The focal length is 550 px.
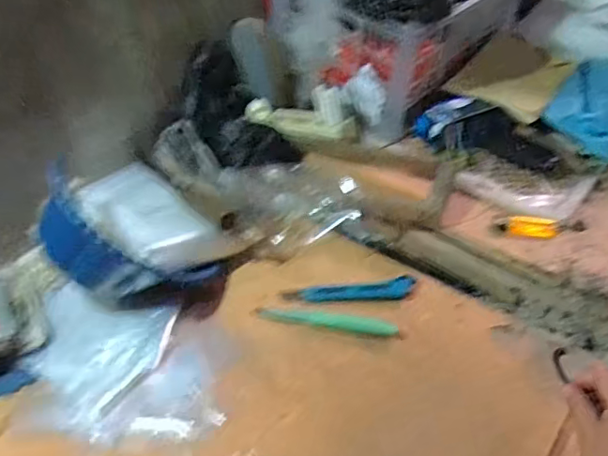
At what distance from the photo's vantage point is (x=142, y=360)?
0.636 m

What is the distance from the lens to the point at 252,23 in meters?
0.866

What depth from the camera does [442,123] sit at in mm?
828

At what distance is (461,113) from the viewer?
2.726ft

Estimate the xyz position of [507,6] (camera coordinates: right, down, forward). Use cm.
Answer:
(38.6, -42.1, 102.9)

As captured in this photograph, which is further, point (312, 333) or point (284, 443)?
point (312, 333)

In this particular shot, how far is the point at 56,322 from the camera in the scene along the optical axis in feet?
2.205

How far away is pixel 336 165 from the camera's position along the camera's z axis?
2.572 feet

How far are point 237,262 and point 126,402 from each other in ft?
0.698

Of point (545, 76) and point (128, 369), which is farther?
point (545, 76)

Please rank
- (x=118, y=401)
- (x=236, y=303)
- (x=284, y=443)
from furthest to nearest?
(x=236, y=303) → (x=118, y=401) → (x=284, y=443)

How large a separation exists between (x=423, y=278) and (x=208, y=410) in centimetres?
30.0

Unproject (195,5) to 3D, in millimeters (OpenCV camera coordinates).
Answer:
(-164, -337, 831)

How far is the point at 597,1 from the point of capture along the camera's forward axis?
875 millimetres

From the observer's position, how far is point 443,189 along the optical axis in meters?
0.788

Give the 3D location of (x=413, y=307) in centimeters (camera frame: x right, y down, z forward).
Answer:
(13.1, 9.5, 65.0)

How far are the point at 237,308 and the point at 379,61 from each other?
1.421 ft

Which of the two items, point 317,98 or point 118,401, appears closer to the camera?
point 118,401

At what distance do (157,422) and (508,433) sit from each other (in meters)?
0.357

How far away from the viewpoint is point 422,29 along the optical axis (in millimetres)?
775

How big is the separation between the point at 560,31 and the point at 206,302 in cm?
80.7

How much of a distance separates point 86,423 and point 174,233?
239mm

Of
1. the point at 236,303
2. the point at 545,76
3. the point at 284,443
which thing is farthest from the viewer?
the point at 545,76
